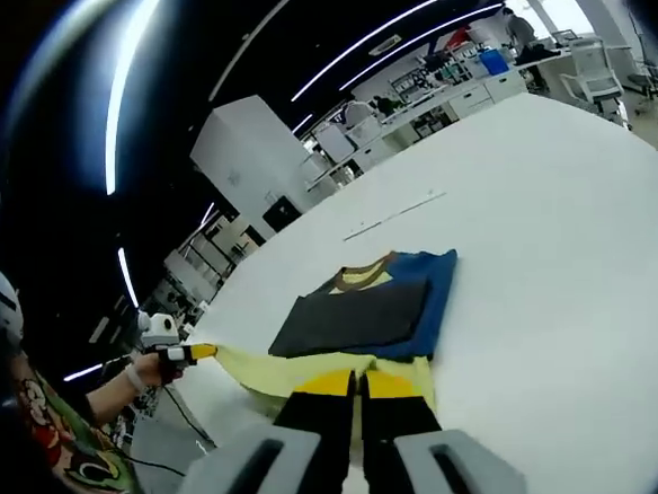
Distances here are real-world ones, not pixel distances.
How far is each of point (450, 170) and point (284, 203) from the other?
2.505 meters

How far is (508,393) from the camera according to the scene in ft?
0.407

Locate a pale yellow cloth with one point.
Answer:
(275, 371)

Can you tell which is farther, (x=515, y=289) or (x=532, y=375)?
(x=515, y=289)

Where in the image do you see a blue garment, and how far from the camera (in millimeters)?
[438, 273], 283 millimeters

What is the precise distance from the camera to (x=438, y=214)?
41.1 cm

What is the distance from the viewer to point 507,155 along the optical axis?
1.239 feet

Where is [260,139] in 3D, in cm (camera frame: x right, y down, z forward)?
(-93.1, -142.9, 285.4)

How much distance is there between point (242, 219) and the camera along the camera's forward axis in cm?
352.4

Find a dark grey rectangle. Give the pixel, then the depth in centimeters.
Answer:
(357, 316), 32.8 centimeters

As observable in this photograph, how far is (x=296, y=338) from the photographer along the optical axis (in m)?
0.399

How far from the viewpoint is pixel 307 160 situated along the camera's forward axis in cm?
266.9

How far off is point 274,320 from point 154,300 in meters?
6.177

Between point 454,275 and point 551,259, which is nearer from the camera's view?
point 551,259

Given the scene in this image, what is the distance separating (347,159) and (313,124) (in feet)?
13.752

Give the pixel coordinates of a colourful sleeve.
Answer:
(59, 422)

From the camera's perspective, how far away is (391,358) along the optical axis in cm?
23.4

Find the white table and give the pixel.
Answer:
(588,230)

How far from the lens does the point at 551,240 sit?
0.185 metres

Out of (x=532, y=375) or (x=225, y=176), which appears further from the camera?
(x=225, y=176)

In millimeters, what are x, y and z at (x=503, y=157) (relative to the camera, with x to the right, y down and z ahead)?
(367, -201, 385)

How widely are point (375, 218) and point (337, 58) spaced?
16.075 ft
